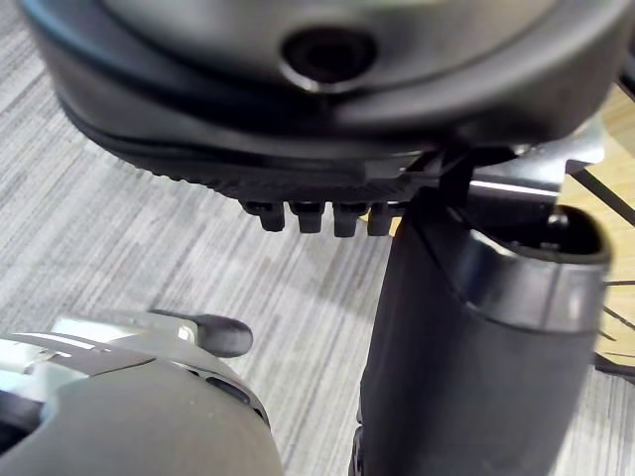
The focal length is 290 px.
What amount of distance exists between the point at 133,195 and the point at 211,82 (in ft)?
2.02

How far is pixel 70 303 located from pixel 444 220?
25.64 inches

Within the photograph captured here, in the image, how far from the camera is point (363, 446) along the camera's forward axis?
0.264ft

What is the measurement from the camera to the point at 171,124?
0.161 feet

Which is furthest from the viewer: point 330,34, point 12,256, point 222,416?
point 12,256

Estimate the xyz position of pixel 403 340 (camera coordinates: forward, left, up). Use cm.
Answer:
(6.1, -1.5, -1.8)

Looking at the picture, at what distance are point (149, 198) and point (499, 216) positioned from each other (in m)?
0.63

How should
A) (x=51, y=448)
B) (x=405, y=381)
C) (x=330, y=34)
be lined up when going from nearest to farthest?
1. (x=330, y=34)
2. (x=405, y=381)
3. (x=51, y=448)

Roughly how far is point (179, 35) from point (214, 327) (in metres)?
0.56

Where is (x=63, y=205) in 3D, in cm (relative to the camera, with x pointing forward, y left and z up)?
(51.3, 46.7, 8.8)

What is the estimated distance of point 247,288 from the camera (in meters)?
0.59

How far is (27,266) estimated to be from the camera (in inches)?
19.21

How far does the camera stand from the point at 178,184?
1.873 feet

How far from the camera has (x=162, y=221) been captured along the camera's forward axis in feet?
1.83

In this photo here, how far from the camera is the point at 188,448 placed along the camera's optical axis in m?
0.12

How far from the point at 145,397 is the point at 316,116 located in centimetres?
15.7

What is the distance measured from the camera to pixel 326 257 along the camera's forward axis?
2.158 feet

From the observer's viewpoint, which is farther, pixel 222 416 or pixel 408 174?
pixel 222 416

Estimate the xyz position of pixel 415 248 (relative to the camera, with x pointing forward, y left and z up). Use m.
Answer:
(0.060, -0.017, 0.001)

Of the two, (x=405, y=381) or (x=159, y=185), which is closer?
(x=405, y=381)

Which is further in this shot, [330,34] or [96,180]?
[96,180]

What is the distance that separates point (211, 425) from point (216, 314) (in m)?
0.46

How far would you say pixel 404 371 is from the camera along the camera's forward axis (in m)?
0.06
